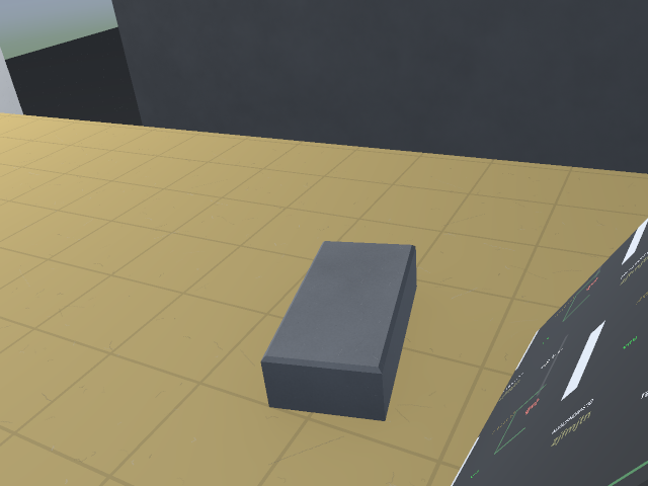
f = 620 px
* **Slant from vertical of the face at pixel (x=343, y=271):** 90 degrees
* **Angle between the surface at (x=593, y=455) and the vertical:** 29 degrees
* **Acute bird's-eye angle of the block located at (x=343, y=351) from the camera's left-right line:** 75 degrees
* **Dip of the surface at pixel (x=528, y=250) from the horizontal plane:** 0 degrees
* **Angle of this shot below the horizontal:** 29 degrees
